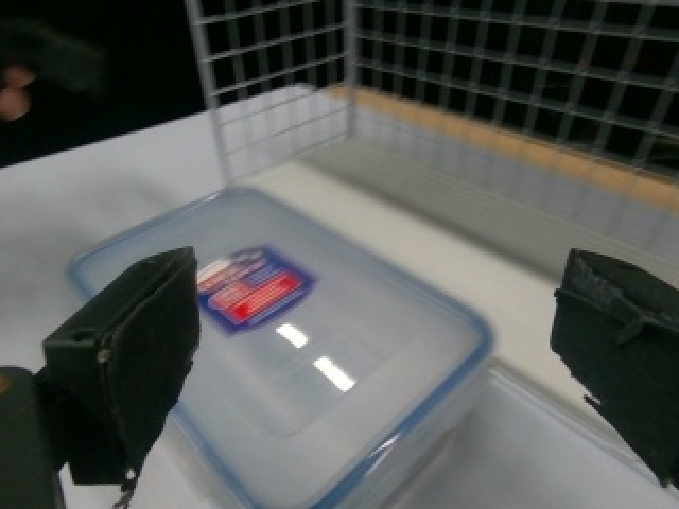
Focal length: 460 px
What's the distance from my viewpoint to point column 58, row 357?
Answer:
6.3cm.
At what distance from the camera does point column 259, row 300 appear?
Answer:
20.5cm.
Now find how far point column 217, row 204 is from point column 259, row 300.
Answer:
9.6cm.
Report the depth value at point column 559, row 416.
Answer:
23.1cm.
What distance is point column 605, row 370 from the camera at?
Answer:
8.1cm.
